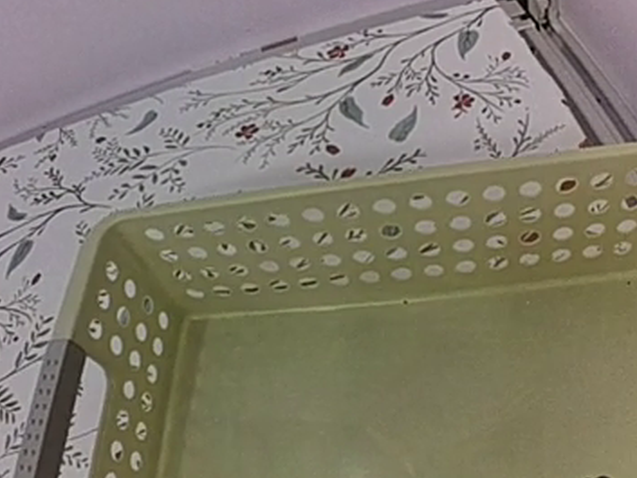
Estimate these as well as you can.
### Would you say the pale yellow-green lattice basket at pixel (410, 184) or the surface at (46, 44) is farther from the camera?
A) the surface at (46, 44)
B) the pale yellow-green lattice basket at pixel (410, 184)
A) the surface at (46, 44)

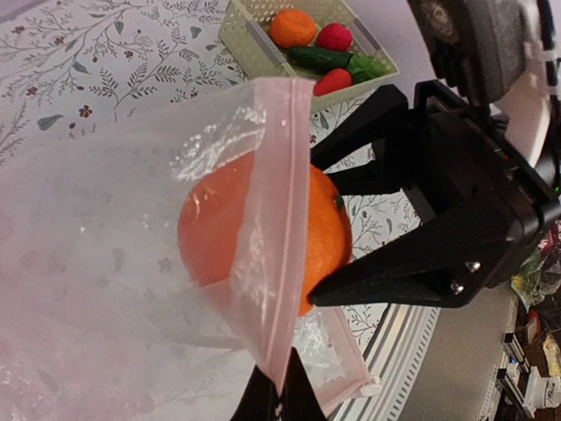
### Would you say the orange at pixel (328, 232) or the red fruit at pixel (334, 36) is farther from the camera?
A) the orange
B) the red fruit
B) the red fruit

